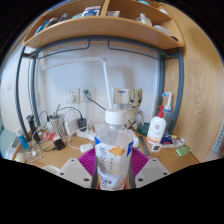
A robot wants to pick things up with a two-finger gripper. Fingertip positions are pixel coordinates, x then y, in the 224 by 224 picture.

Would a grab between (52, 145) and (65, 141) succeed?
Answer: Yes

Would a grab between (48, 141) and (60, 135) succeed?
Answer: No

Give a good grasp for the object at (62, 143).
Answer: [[52, 146], [64, 139]]

